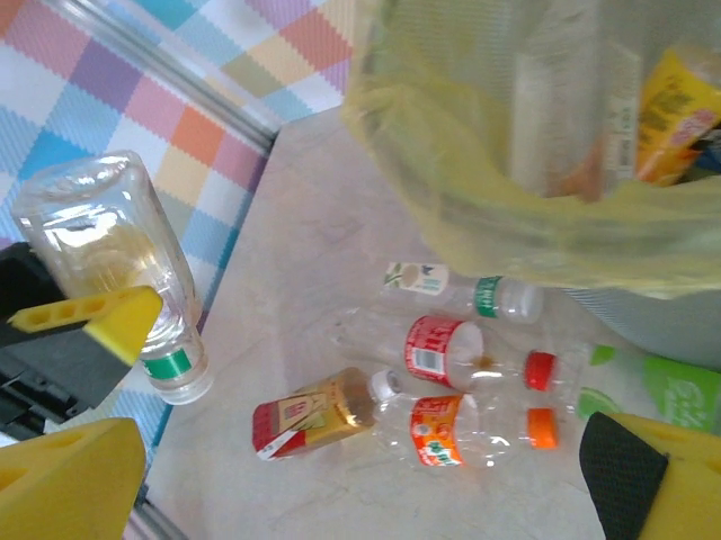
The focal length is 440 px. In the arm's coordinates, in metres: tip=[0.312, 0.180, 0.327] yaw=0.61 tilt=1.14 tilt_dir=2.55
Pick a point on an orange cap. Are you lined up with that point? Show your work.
Orange cap: pixel (542, 419)
Where the gripper would land if it went straight down: (646, 507)
Error right in the image ≈ -0.048 m
Error up in the image ≈ 0.062 m
Image right, in the arm's axes = (cos(yaw), sin(yaw)) = (cos(0.61), sin(0.61)) = (0.820, 0.573)
Image up, in the arm's axes = (-sin(yaw), cos(yaw)) = (-0.573, 0.820)
Move = error right * image right + error up * image up = -0.048 * (0.820, 0.573) + 0.062 * (-0.573, 0.820) = (-0.075, 0.023) m
Goal = tip + move = (0.312, 0.180) + (-0.075, 0.023) = (0.237, 0.203) m
Distance to move = sqrt((-0.075)^2 + 0.023^2) = 0.078 m
Lined up (within 0.02 m)? 0.078 >= 0.02, so no
